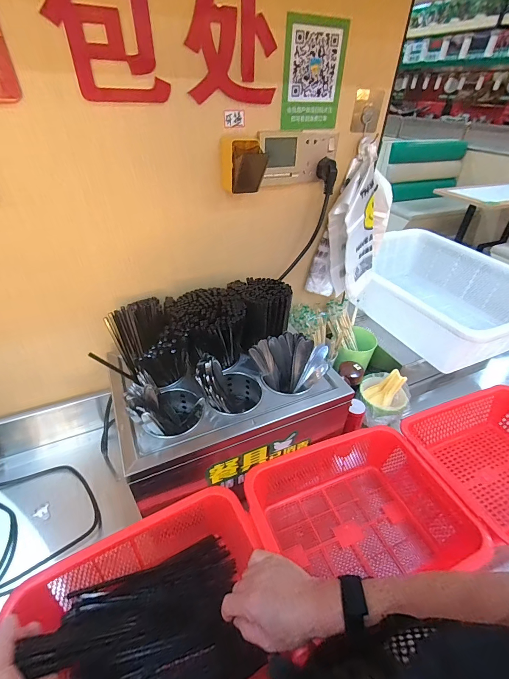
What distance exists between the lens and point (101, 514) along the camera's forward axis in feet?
2.03

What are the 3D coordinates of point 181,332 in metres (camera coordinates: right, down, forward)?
(-0.118, -0.012, 0.518)

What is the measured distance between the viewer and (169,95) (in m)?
0.47

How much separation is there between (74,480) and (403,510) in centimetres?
66.0

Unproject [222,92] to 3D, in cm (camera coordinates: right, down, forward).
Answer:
(-5.0, -38.7, 50.1)

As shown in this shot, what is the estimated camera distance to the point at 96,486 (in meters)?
0.65

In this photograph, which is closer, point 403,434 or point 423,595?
point 423,595

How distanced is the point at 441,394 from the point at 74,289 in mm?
1084

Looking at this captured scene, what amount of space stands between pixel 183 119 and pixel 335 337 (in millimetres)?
560

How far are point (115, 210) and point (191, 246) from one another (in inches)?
5.72

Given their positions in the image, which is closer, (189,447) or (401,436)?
(189,447)

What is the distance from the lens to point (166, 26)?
43.0 cm

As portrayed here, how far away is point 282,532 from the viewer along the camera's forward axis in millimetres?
567

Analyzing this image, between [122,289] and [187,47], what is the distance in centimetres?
39.3

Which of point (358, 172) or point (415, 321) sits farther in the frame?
point (415, 321)

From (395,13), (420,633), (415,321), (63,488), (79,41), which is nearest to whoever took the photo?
(420,633)

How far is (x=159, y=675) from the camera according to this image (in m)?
0.45

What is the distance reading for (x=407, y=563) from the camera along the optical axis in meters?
0.56

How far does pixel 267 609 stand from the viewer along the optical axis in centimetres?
38.3

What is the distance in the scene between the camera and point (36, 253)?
52.2 centimetres

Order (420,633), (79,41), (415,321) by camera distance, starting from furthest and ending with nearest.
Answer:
1. (415,321)
2. (79,41)
3. (420,633)

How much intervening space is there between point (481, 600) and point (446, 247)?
39.12 inches

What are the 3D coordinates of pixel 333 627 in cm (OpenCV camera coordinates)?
(9.0, 32.6, 36.2)
